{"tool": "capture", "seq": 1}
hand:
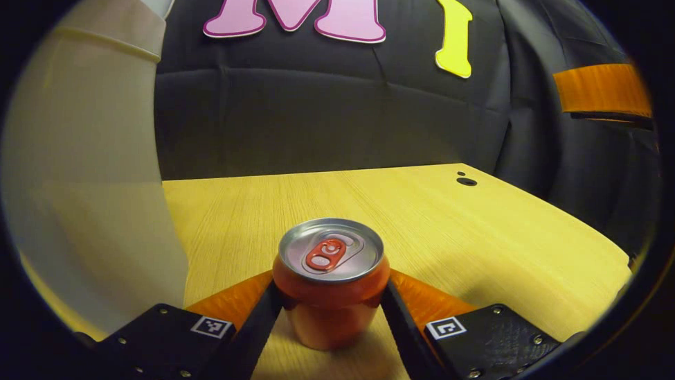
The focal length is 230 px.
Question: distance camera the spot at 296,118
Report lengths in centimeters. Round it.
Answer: Estimated at 41 cm.

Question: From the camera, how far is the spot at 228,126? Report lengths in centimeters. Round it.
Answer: 38 cm from the camera.

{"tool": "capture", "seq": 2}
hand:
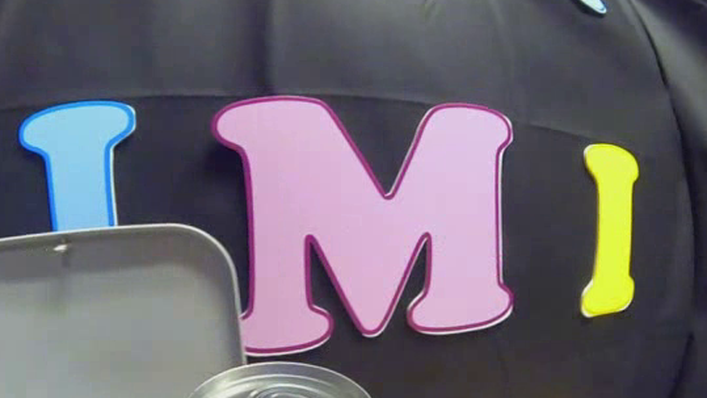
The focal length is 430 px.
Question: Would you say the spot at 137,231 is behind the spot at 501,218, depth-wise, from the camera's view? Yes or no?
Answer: no

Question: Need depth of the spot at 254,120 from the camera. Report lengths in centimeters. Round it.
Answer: Roughly 45 cm.

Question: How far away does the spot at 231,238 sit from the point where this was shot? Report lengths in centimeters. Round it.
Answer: Approximately 43 cm.

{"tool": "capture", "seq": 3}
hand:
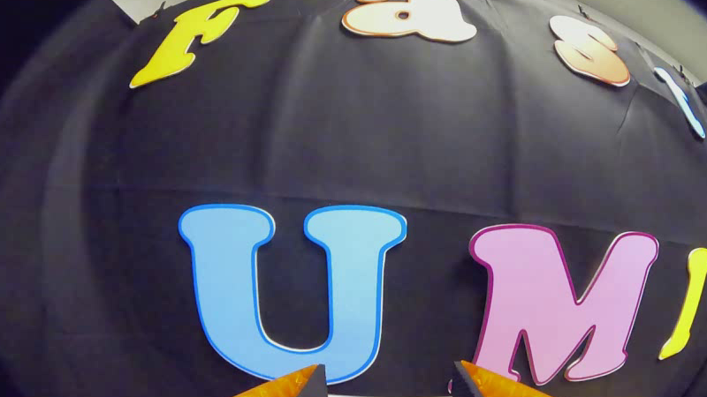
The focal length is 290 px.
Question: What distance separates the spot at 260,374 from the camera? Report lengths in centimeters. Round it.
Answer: That's 34 cm.

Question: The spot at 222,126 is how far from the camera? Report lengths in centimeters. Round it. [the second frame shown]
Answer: About 44 cm.

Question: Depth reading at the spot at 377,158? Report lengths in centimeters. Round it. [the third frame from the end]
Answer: Somewhere near 53 cm.

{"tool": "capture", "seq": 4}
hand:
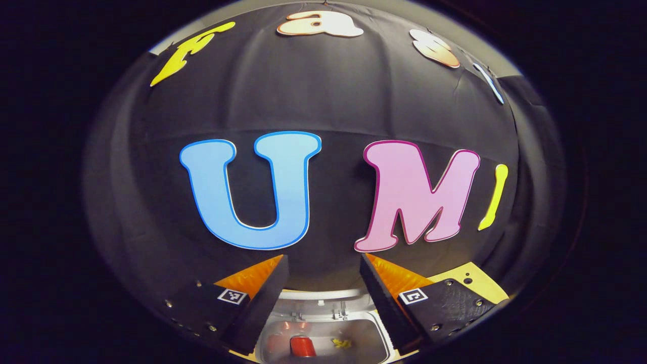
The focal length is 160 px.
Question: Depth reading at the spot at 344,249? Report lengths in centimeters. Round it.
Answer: 38 cm.

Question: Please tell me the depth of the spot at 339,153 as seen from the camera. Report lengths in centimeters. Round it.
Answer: Its depth is about 33 cm.

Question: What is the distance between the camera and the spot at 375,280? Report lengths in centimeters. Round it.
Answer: It's roughly 10 cm from the lens.

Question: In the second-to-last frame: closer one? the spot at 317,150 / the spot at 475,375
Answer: Going with the spot at 475,375.

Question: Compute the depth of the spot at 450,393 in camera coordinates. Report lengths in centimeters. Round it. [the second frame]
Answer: 49 cm.

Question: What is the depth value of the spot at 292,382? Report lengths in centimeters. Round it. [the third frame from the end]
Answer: It's 11 cm away.

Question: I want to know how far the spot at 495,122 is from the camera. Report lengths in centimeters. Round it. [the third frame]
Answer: It's 38 cm away.

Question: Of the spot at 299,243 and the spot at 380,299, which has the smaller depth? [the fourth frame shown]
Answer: The closer one is the spot at 380,299.

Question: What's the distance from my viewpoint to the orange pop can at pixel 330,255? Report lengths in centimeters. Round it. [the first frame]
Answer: Around 11 cm.

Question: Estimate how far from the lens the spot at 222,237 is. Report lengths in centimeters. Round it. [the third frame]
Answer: About 38 cm.

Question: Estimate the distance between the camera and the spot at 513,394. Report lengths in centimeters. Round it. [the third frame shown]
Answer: 8 cm or so.

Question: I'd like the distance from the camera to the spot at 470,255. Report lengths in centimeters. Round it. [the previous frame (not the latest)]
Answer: Approximately 35 cm.

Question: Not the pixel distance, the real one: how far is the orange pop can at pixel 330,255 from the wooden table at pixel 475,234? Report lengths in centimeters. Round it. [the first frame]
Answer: I'd say 29 cm.

